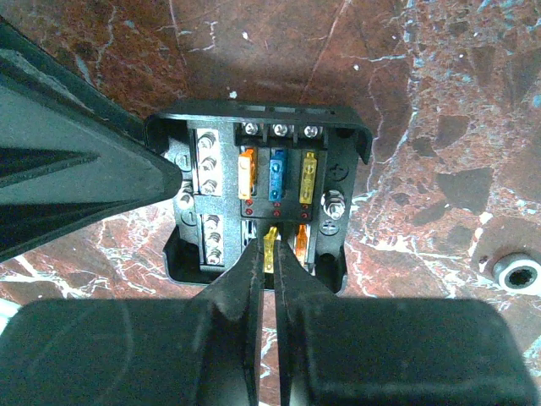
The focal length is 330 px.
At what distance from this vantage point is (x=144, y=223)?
0.619 feet

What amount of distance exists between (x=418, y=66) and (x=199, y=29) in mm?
93

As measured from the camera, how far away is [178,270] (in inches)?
6.57

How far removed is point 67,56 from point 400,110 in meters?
0.15

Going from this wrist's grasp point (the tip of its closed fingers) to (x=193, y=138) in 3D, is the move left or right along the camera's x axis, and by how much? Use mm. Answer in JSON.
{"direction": "left", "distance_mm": 26}

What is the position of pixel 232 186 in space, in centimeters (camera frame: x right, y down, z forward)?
(-1.8, -0.8, 14.3)

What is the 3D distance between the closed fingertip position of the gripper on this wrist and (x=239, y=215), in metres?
0.02

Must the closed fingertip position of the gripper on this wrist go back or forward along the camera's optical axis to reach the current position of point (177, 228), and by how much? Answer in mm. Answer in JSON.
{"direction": "forward", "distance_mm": 19}

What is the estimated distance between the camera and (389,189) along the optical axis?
16.5 centimetres

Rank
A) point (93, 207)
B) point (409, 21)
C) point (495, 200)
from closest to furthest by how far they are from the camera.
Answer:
1. point (93, 207)
2. point (409, 21)
3. point (495, 200)

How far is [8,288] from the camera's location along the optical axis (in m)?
0.23

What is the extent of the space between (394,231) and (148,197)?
0.409 feet

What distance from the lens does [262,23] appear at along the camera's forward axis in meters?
0.14

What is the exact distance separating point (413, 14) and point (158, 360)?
0.482ft

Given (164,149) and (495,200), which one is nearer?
(164,149)

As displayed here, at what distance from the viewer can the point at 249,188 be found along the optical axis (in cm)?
13.5

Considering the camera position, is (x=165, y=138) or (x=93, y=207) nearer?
(x=93, y=207)

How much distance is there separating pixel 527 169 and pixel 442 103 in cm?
5.5

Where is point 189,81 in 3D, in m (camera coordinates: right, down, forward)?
(-0.037, -0.056, 0.149)

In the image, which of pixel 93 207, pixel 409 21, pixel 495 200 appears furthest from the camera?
pixel 495 200

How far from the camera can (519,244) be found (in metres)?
0.17

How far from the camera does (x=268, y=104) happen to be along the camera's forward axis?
0.447 ft

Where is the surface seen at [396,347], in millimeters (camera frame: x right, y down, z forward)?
(12, 13, 31)

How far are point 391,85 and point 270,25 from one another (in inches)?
2.25

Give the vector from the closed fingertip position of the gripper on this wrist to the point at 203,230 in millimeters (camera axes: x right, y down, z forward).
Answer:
(-28, -6, 10)

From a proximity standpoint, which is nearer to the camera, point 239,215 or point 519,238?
point 239,215

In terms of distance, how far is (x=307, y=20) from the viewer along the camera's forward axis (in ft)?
0.44
